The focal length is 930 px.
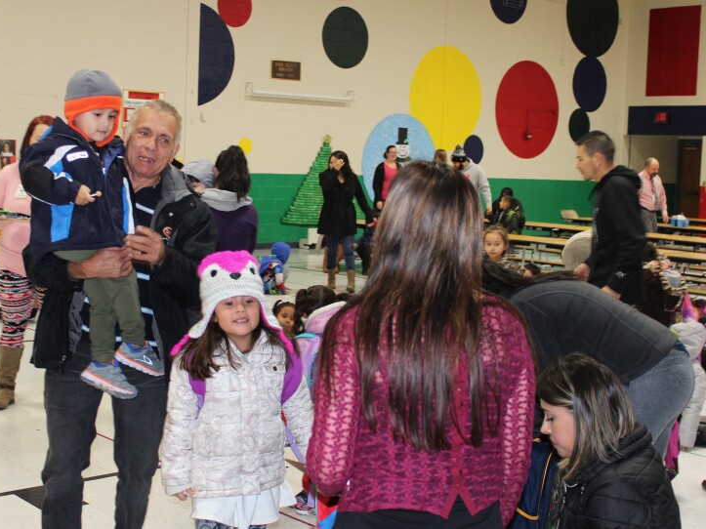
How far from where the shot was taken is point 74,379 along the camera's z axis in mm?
2736

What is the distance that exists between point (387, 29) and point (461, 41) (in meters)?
1.94

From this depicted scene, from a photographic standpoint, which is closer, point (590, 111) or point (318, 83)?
point (318, 83)

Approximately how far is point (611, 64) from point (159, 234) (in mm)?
19458

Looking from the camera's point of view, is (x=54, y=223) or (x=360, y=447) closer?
(x=360, y=447)

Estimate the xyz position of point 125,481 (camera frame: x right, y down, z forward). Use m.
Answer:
(-0.70, 0.67, 2.83)

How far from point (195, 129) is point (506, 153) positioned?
718 centimetres

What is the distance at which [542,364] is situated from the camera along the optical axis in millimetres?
2872

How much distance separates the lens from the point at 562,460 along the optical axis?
2.74 meters

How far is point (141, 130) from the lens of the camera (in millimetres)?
2760

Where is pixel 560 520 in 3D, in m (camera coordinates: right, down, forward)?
(0.58, 0.72, 2.61)

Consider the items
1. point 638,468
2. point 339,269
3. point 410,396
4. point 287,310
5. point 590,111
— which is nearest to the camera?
point 410,396

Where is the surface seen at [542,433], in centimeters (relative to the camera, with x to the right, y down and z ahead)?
(62, 55, 305)

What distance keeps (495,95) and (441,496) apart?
1728cm

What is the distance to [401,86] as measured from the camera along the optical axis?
659 inches

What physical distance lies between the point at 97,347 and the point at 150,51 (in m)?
11.5

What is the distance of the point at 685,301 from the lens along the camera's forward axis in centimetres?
640

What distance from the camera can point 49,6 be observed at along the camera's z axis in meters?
12.4

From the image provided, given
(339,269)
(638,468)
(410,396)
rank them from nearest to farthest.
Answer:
(410,396), (638,468), (339,269)

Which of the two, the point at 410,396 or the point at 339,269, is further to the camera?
the point at 339,269

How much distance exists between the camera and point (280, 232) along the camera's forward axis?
50.3ft

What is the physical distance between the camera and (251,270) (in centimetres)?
276

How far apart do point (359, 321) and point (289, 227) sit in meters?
13.8
